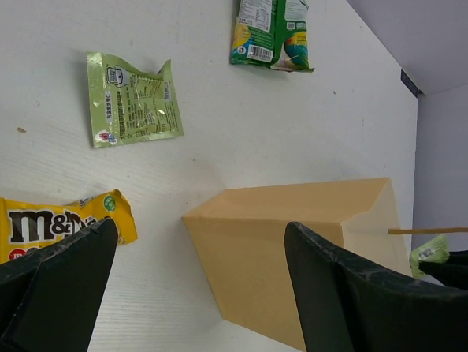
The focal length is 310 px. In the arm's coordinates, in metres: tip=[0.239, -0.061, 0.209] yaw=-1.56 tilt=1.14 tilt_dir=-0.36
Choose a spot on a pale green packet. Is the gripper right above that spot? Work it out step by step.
Pale green packet: at (134, 108)
Where the gripper would land: (80, 228)
Gap right in the image ≈ 0.042 m
Gap up in the image ≈ 0.127 m
Image right, in the arm's axes = (cos(yaw), sin(yaw)) = (cos(-1.56), sin(-1.56)) = (0.011, -1.000)
Image up, in the arm's axes = (-sin(yaw), cos(yaw)) = (1.000, 0.011)
Move = gap right × image right + gap up × image up = 0.042 × (0.011, -1.000) + 0.127 × (1.000, 0.011) = (0.127, -0.041) m
New position = tip + move = (0.239, -0.061) + (0.127, -0.041) = (0.366, -0.102) m
Length of the move = √(0.127² + (-0.041)²) = 0.133 m
Lined up (within 0.02 m)? 0.133 ≥ 0.02, so no
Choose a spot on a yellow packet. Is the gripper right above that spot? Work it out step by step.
Yellow packet: at (19, 228)
Where the gripper would land: (80, 228)
Gap right in the image ≈ -0.056 m
Gap up in the image ≈ 0.000 m
Image right, in the arm's axes = (cos(yaw), sin(yaw)) = (cos(-1.56), sin(-1.56)) = (0.011, -1.000)
Image up, in the arm's axes = (-sin(yaw), cos(yaw)) = (1.000, 0.011)
Move = gap right × image right + gap up × image up = -0.056 × (0.011, -1.000) + 0.000 × (1.000, 0.011) = (-0.001, 0.056) m
New position = tip + move = (0.239, -0.061) + (-0.001, 0.056) = (0.238, -0.005) m
Length of the move = √((-0.001)² + 0.056²) = 0.056 m
Lined up (within 0.02 m)? 0.056 ≥ 0.02, so no
